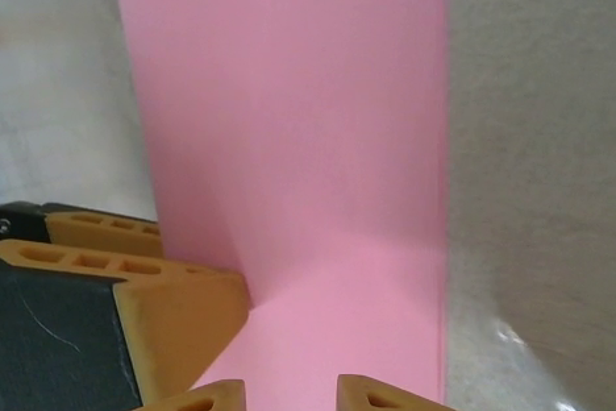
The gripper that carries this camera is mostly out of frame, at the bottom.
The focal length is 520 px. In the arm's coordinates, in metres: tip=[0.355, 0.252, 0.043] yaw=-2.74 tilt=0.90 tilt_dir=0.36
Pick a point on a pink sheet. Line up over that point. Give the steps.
Pink sheet: at (284, 21)
Going straight down, the gripper lands at: (412, 330)
Gap right in the picture ≈ -0.041 m
Gap up in the picture ≈ 0.061 m
Picture right, in the arm's axes = (cos(yaw), sin(yaw)) = (cos(-2.74), sin(-2.74)) = (-0.920, -0.391)
Picture up, in the arm's axes = (-sin(yaw), cos(yaw)) = (0.391, -0.920)
Move = gap right · picture right + gap up · picture up = -0.041 · (-0.920, -0.391) + 0.061 · (0.391, -0.920) = (0.062, -0.040) m
Target = tip + move = (0.355, 0.252) + (0.062, -0.040) = (0.417, 0.212) m
Length of the move = √(0.062² + (-0.040)²) = 0.074 m
Already lined up (within 0.02 m)? 0.074 ≥ 0.02, so no
